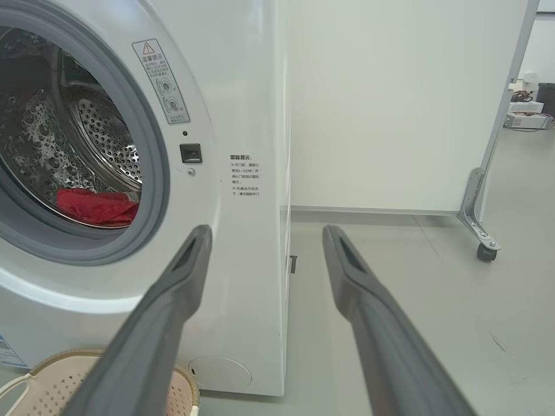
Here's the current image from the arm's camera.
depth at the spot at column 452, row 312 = 73 centimetres
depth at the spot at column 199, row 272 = 9 centimetres
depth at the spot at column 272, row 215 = 33 centimetres
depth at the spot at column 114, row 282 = 41 centimetres
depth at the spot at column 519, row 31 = 79 centimetres
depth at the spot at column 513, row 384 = 55 centimetres
